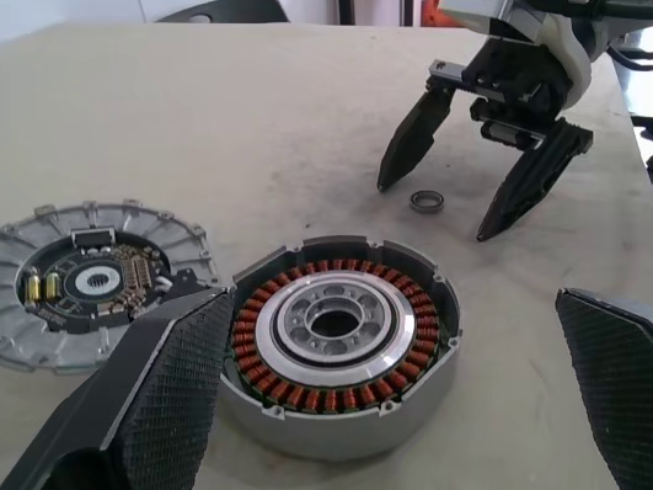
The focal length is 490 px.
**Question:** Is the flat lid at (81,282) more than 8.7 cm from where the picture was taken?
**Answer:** yes

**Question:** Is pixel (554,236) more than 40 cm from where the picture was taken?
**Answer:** no

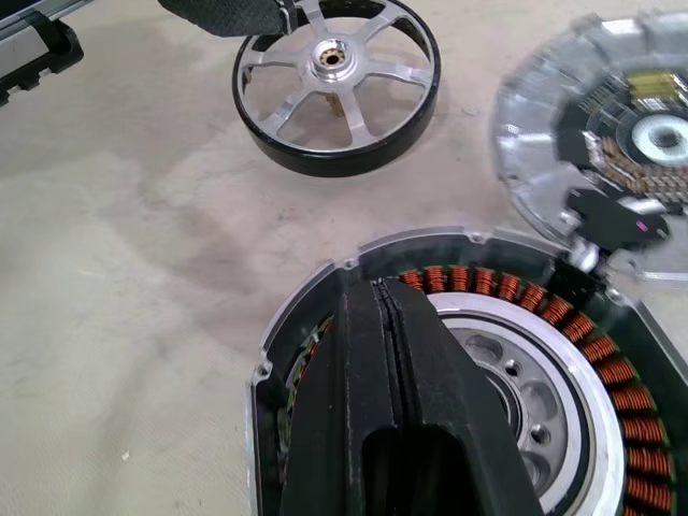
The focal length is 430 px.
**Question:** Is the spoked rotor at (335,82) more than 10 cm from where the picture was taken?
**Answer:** yes

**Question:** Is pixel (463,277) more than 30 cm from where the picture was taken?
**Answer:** no

